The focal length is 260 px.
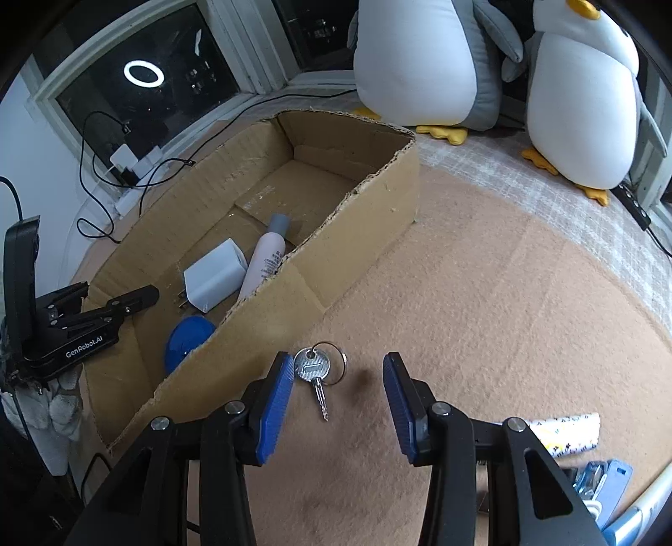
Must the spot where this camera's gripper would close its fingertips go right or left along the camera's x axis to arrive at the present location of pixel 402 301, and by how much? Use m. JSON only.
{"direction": "right", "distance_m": 0.037}

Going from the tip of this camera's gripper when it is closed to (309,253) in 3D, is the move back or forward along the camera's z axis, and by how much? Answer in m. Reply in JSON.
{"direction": "back", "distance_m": 0.023}

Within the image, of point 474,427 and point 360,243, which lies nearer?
point 474,427

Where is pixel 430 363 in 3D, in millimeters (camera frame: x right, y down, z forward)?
(50, 38, 128)

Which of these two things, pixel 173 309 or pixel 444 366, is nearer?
pixel 444 366

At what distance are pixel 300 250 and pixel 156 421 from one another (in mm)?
84

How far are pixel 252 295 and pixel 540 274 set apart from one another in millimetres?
169

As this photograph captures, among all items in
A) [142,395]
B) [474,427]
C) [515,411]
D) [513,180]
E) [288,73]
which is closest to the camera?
[474,427]

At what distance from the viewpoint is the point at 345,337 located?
0.15 m

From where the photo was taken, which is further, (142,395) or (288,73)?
(288,73)

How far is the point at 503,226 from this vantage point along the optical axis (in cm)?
15.4

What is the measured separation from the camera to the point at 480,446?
2.41 inches

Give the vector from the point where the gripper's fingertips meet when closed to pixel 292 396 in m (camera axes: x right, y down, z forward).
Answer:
(-0.027, 0.023, 0.009)

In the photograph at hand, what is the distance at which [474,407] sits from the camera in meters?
0.11

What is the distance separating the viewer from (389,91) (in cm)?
20.0

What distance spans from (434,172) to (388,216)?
98mm

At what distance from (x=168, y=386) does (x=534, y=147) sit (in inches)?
13.38

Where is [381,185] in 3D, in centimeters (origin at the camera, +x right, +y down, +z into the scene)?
(2.1, -5.1, 11.6)

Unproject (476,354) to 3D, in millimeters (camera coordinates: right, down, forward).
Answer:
(75, 34, 123)

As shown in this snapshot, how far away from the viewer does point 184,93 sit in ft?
1.21

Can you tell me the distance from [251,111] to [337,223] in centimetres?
48.1

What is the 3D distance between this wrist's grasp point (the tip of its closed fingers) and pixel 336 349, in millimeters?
17

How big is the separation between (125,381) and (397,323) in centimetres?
20.2

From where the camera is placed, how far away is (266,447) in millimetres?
67

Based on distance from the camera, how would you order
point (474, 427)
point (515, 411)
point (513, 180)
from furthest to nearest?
point (513, 180) → point (515, 411) → point (474, 427)

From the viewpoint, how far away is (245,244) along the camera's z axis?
0.20 meters

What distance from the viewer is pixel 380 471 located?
0.352 ft
